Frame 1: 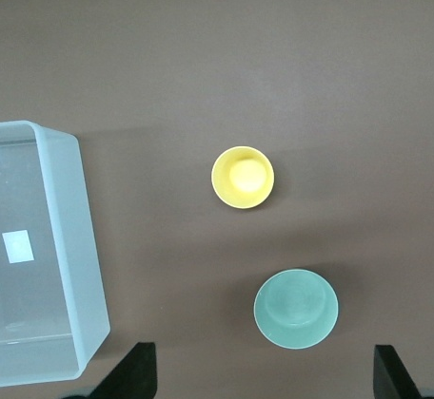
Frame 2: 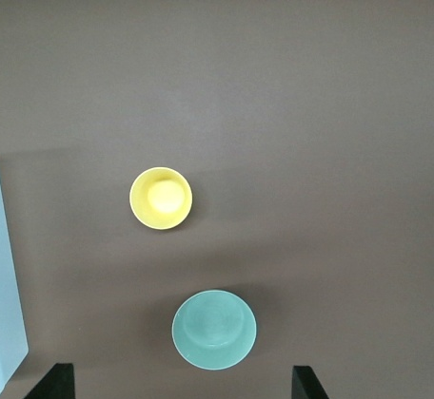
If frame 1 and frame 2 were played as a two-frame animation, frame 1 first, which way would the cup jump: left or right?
Left.
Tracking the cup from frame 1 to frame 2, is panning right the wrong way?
Yes.
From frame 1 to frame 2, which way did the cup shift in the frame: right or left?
Left.
